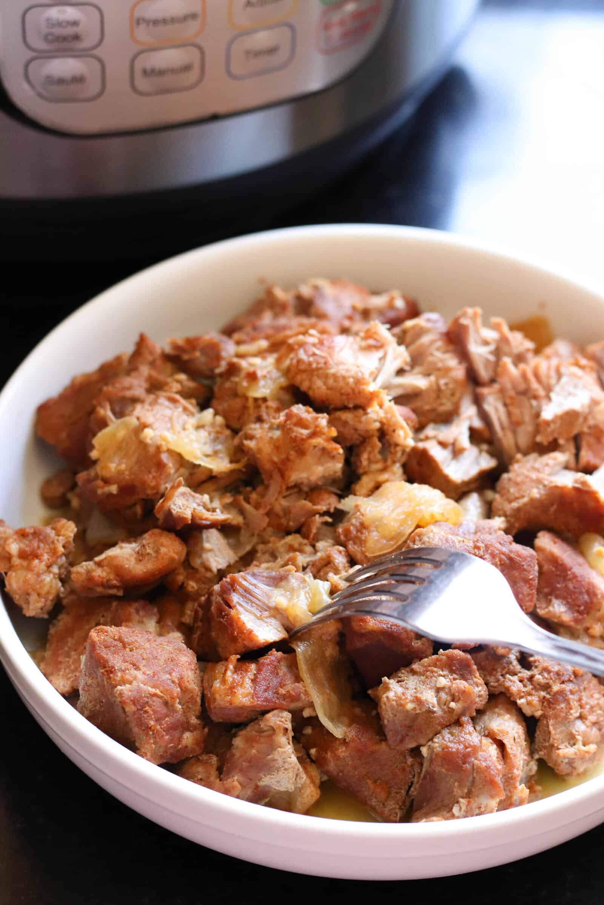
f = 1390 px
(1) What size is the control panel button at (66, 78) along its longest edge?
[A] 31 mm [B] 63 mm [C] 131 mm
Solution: [A]
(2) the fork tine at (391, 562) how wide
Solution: 5 mm
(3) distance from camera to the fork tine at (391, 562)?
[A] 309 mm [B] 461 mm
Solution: [B]
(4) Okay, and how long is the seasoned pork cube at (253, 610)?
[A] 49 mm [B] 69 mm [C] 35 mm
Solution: [A]
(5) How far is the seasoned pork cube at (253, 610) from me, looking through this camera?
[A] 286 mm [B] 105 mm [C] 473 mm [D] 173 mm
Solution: [C]
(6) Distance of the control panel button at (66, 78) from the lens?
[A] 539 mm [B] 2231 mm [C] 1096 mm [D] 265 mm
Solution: [A]
